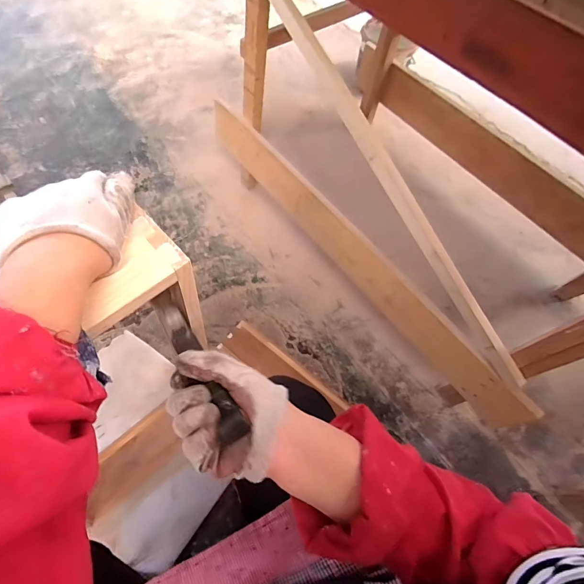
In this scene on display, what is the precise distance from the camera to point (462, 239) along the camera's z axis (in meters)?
1.42

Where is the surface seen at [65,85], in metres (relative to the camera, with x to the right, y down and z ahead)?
(-0.990, -0.897, 1.488)

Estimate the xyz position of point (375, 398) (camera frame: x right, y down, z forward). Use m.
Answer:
(0.209, 0.280, 0.995)

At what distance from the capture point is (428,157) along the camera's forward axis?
149.7 centimetres

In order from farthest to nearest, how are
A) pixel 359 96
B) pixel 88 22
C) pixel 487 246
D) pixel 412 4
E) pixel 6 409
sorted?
1. pixel 88 22
2. pixel 359 96
3. pixel 487 246
4. pixel 412 4
5. pixel 6 409

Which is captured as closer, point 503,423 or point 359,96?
point 503,423

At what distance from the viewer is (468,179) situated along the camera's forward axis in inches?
55.34

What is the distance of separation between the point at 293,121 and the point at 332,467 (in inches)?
61.10

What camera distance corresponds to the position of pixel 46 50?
159.2cm

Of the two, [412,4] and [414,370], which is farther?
[414,370]

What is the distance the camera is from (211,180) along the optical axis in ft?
4.34

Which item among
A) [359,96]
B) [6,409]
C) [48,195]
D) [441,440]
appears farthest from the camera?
[359,96]

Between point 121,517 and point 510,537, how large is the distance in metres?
0.77

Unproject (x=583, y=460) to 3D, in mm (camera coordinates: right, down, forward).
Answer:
(710, 421, 1007)

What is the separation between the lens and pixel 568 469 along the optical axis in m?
1.00

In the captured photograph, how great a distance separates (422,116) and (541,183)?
0.47m

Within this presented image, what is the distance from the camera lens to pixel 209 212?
4.027 ft

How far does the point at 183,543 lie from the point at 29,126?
1560mm

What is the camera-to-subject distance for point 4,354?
0.552 ft

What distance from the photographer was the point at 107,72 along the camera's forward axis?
1.57 metres

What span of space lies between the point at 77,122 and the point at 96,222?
147.3 centimetres

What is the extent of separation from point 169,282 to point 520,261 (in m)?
1.39

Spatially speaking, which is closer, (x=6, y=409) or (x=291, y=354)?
(x=6, y=409)
